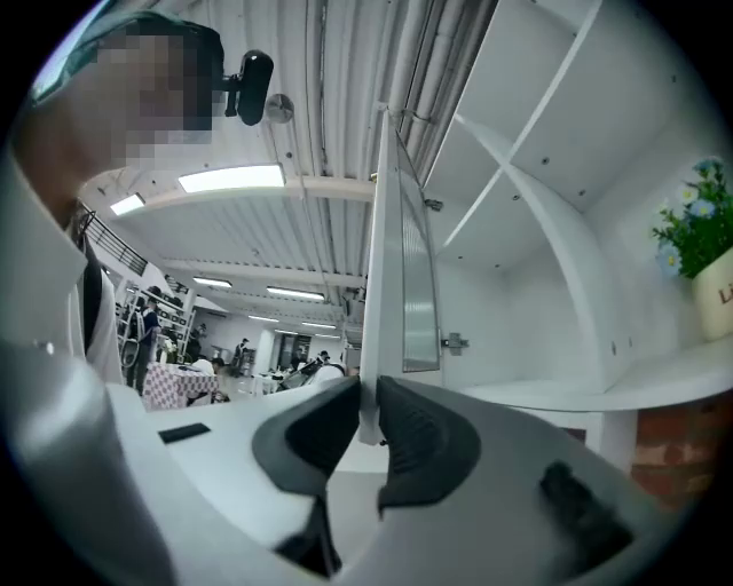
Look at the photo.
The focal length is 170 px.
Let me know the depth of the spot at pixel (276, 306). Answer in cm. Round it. 402 cm.
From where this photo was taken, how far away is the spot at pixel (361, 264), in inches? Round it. Its depth is about 121 in.
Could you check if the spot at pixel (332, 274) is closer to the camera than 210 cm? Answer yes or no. No
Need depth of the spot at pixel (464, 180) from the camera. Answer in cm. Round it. Looks like 47 cm.
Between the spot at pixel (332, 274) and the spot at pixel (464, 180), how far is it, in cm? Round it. Somewhere around 306 cm.
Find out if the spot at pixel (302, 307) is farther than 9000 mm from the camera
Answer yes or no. No
